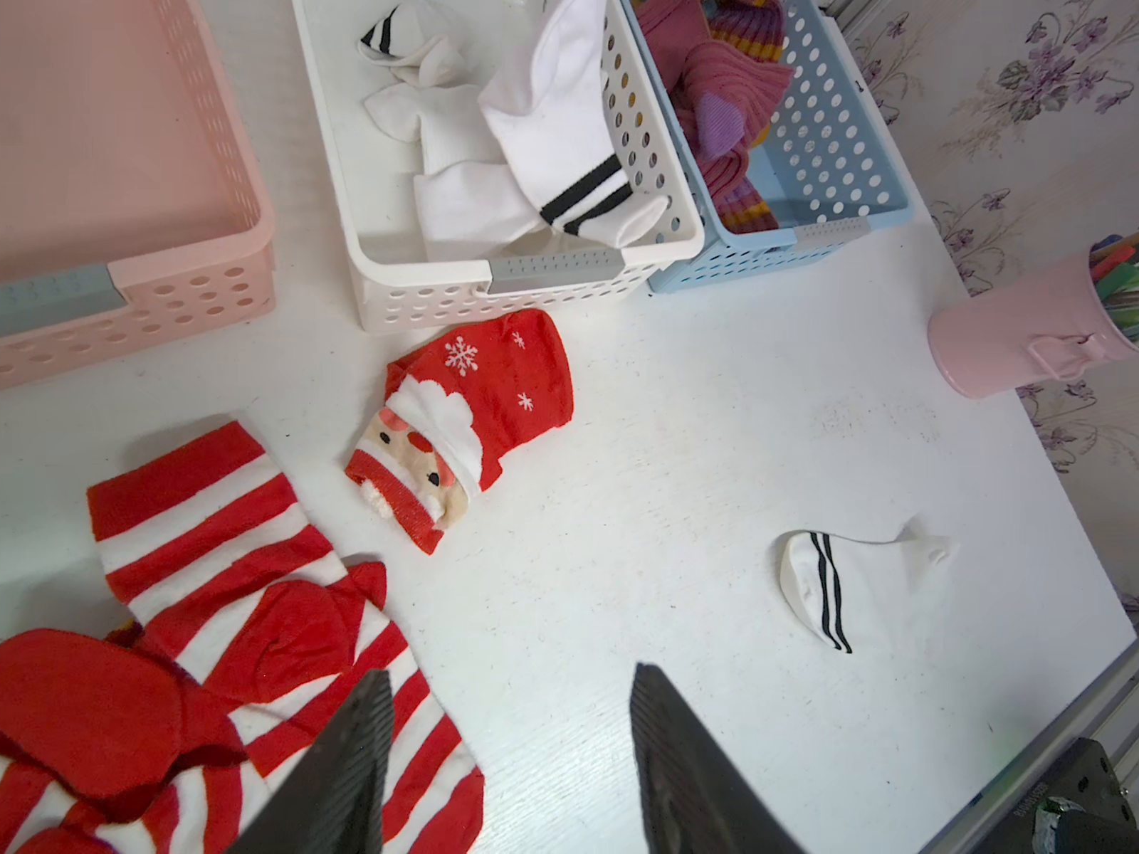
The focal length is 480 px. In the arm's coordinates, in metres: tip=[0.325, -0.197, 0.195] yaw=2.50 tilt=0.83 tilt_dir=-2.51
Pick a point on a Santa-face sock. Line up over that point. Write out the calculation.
Santa-face sock: at (479, 389)
Spot straight below the gripper: (414, 627)
Offset right in the image ≈ 0.030 m
Offset up in the image ≈ 0.127 m
Image right, in the arm's axes = (cos(yaw), sin(yaw)) = (cos(2.50), sin(2.50)) = (-0.801, 0.598)
Image up, in the arm's axes = (-sin(yaw), cos(yaw)) = (-0.598, -0.801)
Move = offset right × image right + offset up × image up = 0.030 × (-0.801, 0.598) + 0.127 × (-0.598, -0.801) = (-0.100, -0.084) m
Goal = tip + move = (0.325, -0.197) + (-0.100, -0.084) = (0.225, -0.281) m
Length of the move = √((-0.100)² + (-0.084)²) = 0.131 m
Lined up already (within 0.02 m)? 0.131 ≥ 0.02, so no
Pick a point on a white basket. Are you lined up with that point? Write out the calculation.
White basket: at (399, 282)
Spot straight below the gripper: (414, 627)
Offset right in the image ≈ -0.025 m
Offset up in the image ≈ 0.144 m
Image right, in the arm's axes = (cos(yaw), sin(yaw)) = (cos(2.50), sin(2.50)) = (-0.801, 0.598)
Image up, in the arm's axes = (-sin(yaw), cos(yaw)) = (-0.598, -0.801)
Move = offset right × image right + offset up × image up = -0.025 × (-0.801, 0.598) + 0.144 × (-0.598, -0.801) = (-0.066, -0.130) m
Goal = tip + move = (0.325, -0.197) + (-0.066, -0.130) = (0.259, -0.327) m
Length of the move = √((-0.066)² + (-0.130)²) = 0.146 m
Lined up (within 0.02 m)? 0.146 ≥ 0.02, so no
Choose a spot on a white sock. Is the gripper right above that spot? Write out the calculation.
White sock: at (863, 591)
Spot straight below the gripper: (414, 627)
Offset right in the image ≈ 0.336 m
Offset up in the image ≈ 0.014 m
Image right, in the arm's axes = (cos(yaw), sin(yaw)) = (cos(2.50), sin(2.50)) = (-0.801, 0.598)
Image up, in the arm's axes = (-sin(yaw), cos(yaw)) = (-0.598, -0.801)
Move = offset right × image right + offset up × image up = 0.336 × (-0.801, 0.598) + 0.014 × (-0.598, -0.801) = (-0.278, 0.190) m
Goal = tip + move = (0.325, -0.197) + (-0.278, 0.190) = (0.047, -0.007) m
Length of the move = √((-0.278)² + 0.190²) = 0.337 m
Lined up (within 0.02 m)? 0.337 ≥ 0.02, so no
